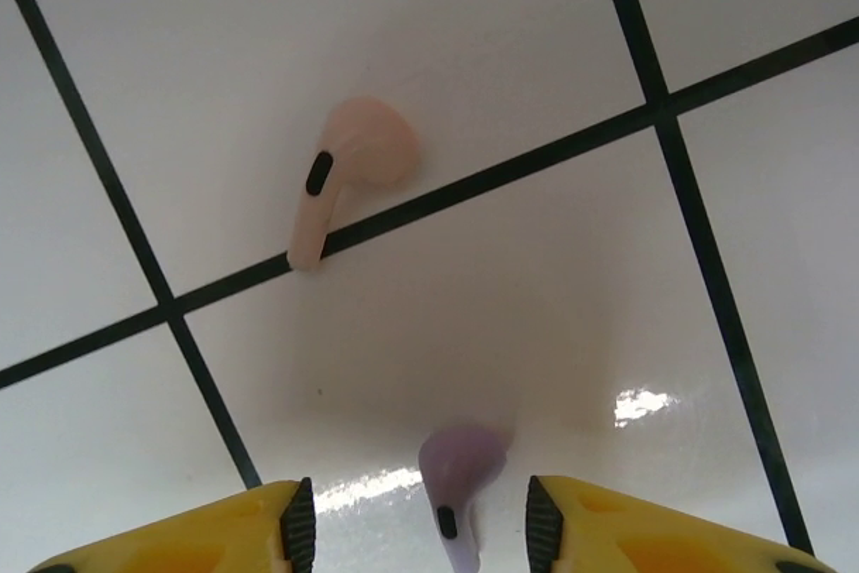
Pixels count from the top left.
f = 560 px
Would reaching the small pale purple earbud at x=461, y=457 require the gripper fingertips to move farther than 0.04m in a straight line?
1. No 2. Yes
1. No
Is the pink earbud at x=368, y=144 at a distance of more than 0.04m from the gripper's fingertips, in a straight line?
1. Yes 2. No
1. Yes
